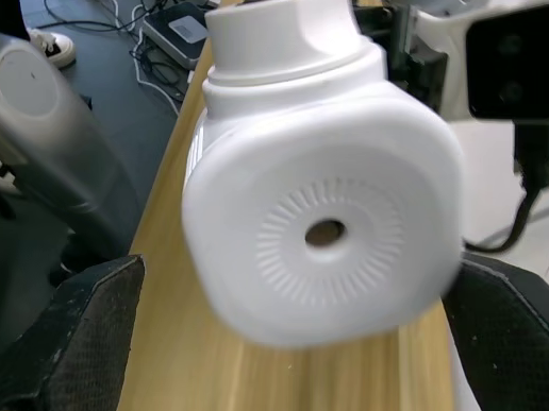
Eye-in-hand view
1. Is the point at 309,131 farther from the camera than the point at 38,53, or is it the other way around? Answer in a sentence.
Measured from the camera, the farther of the point at 309,131 and the point at 38,53 is the point at 38,53.
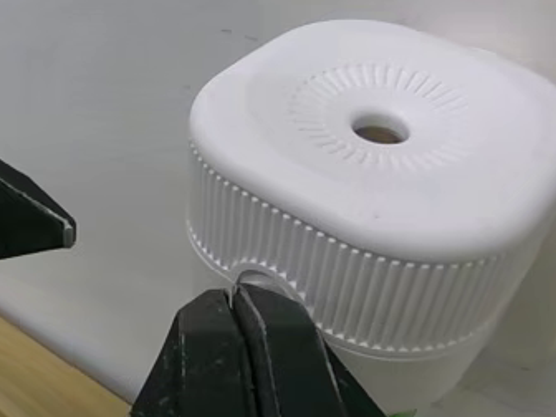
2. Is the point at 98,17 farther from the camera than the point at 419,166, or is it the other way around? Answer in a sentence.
Measured from the camera, the farther of the point at 98,17 and the point at 419,166 is the point at 98,17.
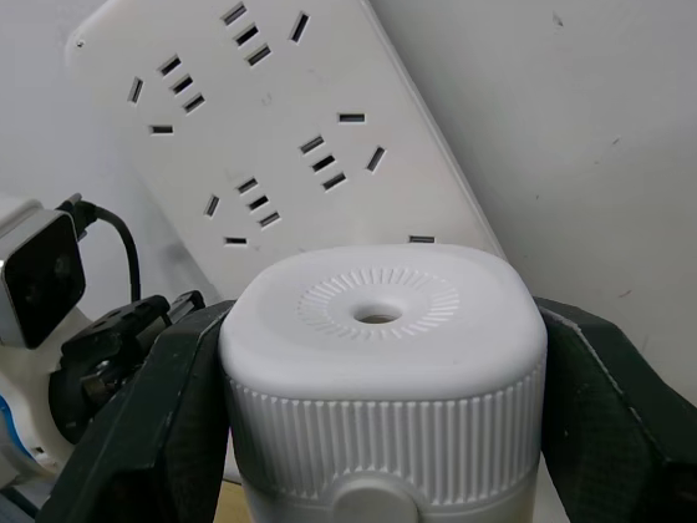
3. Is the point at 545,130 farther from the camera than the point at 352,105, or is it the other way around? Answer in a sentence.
Measured from the camera, the farther of the point at 545,130 and the point at 352,105 is the point at 545,130.
